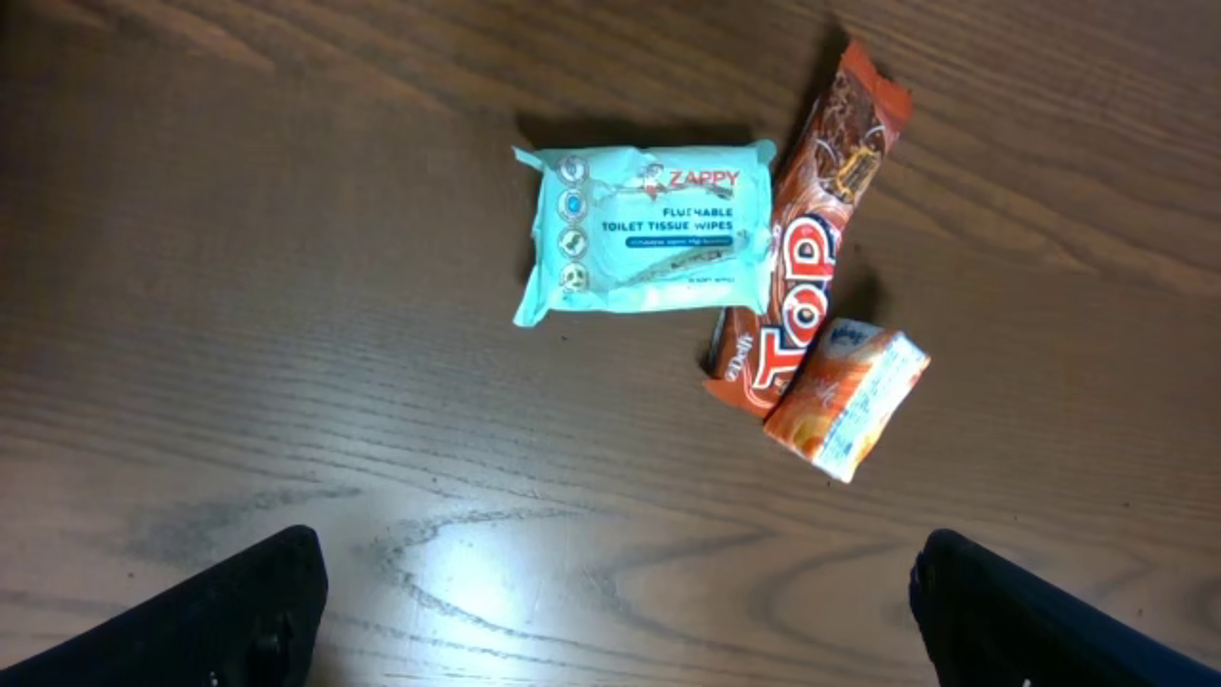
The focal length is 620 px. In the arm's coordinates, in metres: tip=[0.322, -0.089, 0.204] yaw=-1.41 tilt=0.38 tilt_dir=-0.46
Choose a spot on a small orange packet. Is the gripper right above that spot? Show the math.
Small orange packet: pixel (867, 363)
Where the gripper would land: (512, 350)
Error right in the picture: about 0.158 m
Error up in the picture: about -0.001 m
Picture right, in the arm's axes = (cos(yaw), sin(yaw)) = (cos(-1.41), sin(-1.41)) = (0.160, -0.987)
Picture up, in the arm's axes = (-sin(yaw), cos(yaw)) = (0.987, 0.160)
Move = error right * picture right + error up * picture up = 0.158 * (0.160, -0.987) + (-0.001) * (0.987, 0.160) = (0.024, -0.156) m
New position = tip + move = (0.322, -0.089) + (0.024, -0.156) = (0.346, -0.245) m
Distance to move = sqrt(0.024^2 + (-0.156)^2) = 0.158 m
Lined up (within 0.02 m)? 0.158 >= 0.02, so no
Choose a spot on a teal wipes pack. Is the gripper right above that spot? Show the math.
Teal wipes pack: pixel (655, 216)
Where the gripper would land: (512, 350)
Error right in the picture: about 0.061 m
Error up in the picture: about 0.064 m
Picture right, in the arm's axes = (cos(yaw), sin(yaw)) = (cos(-1.41), sin(-1.41)) = (0.160, -0.987)
Picture up, in the arm's axes = (-sin(yaw), cos(yaw)) = (0.987, 0.160)
Move = error right * picture right + error up * picture up = 0.061 * (0.160, -0.987) + 0.064 * (0.987, 0.160) = (0.073, -0.050) m
New position = tip + move = (0.322, -0.089) + (0.073, -0.050) = (0.395, -0.139) m
Distance to move = sqrt(0.073^2 + (-0.050)^2) = 0.088 m
Lined up (within 0.02 m)? 0.088 >= 0.02, so no
